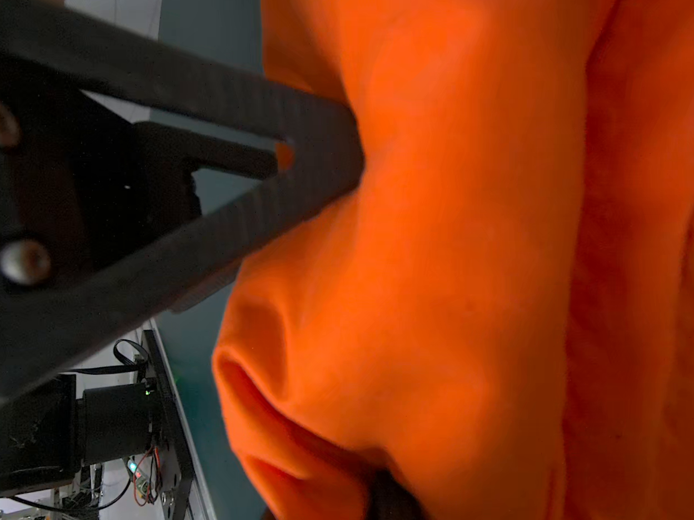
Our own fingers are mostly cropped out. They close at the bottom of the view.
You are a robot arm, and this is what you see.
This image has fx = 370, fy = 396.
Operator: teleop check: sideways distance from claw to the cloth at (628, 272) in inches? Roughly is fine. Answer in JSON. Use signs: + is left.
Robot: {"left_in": -2}
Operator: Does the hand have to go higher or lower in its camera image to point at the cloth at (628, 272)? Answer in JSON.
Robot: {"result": "up"}
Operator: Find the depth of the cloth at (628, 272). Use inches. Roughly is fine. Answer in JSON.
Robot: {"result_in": 3}
